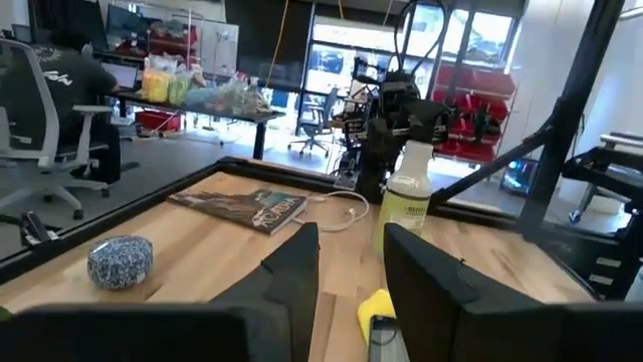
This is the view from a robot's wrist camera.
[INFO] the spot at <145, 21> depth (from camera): 140.4 inches
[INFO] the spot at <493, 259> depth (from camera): 23.0 inches
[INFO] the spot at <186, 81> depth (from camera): 99.3 inches
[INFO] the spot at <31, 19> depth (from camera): 108.0 inches
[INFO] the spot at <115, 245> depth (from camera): 14.3 inches
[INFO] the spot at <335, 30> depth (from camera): 142.6 inches
